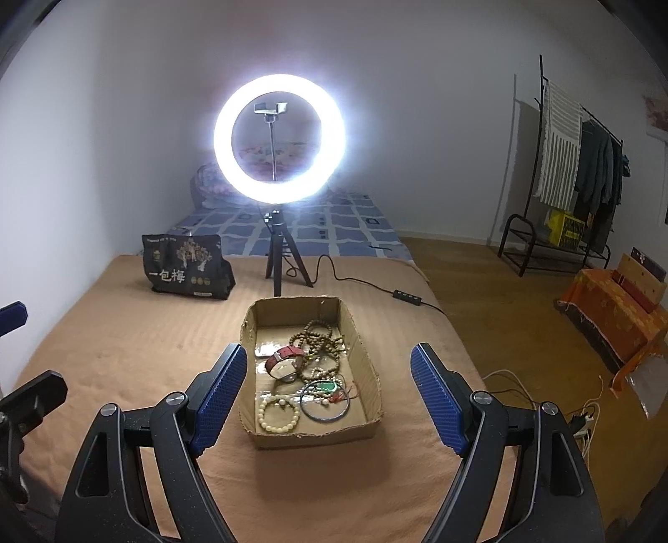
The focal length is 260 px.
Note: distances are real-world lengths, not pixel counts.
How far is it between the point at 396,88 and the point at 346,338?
5.454ft

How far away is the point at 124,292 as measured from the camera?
52.4 centimetres

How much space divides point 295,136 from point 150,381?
1.488m

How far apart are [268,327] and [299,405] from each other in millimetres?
179

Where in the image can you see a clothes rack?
(585,166)

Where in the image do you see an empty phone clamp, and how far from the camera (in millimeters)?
(272, 107), 397 millimeters

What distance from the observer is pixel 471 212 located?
177.9 centimetres

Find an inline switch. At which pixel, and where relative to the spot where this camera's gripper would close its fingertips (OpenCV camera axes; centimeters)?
[406,295], offset (18.0, 0.6, 45.1)

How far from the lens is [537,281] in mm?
1398

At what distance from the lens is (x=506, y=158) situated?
152.5 cm

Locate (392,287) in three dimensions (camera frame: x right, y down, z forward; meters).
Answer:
(0.160, 0.026, 0.631)

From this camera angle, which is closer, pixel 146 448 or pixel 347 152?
pixel 146 448

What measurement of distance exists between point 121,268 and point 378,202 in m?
1.598

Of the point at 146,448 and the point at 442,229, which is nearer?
the point at 146,448

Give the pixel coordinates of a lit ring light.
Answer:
[278, 138]

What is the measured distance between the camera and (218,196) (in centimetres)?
118.3

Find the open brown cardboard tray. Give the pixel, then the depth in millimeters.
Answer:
(358,355), 374 millimeters

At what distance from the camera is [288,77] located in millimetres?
349

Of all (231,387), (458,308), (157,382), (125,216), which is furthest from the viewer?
(458,308)

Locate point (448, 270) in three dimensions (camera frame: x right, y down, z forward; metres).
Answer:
(0.745, -0.044, 1.479)

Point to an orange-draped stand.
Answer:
[609, 309]

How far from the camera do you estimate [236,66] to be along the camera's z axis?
1.175m

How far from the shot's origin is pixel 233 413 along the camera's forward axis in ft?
1.015
